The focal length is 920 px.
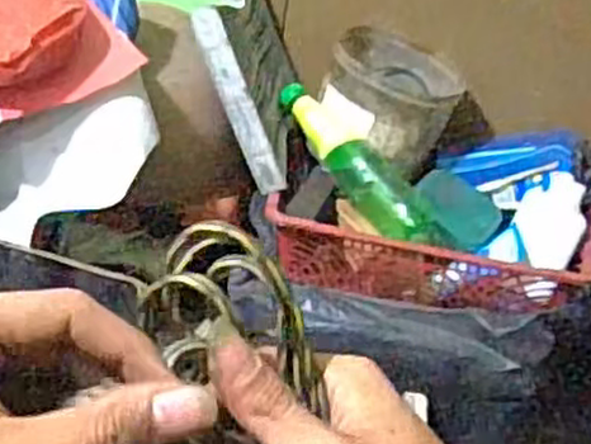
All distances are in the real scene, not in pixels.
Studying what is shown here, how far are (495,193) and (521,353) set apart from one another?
0.20 m

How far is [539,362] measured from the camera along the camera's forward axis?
92.9cm

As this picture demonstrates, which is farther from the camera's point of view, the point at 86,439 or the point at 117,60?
the point at 117,60

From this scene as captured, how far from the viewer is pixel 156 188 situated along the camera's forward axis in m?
0.91

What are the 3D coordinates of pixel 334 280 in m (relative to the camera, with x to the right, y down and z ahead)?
(0.039, 0.060, 0.943)

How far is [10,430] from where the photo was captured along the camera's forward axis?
0.890 feet

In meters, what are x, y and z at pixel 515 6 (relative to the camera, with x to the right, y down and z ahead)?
(0.241, -0.236, 1.016)

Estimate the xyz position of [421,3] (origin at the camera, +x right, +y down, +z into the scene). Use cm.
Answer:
(14.1, -24.6, 103.4)

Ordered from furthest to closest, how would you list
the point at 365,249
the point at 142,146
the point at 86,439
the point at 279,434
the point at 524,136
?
the point at 524,136 > the point at 365,249 > the point at 142,146 > the point at 279,434 > the point at 86,439

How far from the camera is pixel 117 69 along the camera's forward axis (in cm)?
81.1

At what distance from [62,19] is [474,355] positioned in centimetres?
50.1

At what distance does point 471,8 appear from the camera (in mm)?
1027

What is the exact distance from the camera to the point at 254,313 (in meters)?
0.94

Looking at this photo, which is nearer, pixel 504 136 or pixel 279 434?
pixel 279 434

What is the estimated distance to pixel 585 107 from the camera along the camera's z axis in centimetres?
102.2

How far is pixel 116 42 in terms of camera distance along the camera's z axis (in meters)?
0.82

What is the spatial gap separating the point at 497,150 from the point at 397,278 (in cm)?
21.8

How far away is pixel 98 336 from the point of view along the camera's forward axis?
0.29 meters

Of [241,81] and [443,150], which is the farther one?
[443,150]

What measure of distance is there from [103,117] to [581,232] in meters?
0.48

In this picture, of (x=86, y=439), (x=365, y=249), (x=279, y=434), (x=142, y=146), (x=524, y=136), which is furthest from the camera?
(x=524, y=136)

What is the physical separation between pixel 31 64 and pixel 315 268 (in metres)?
0.35

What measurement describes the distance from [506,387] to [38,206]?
0.48 m
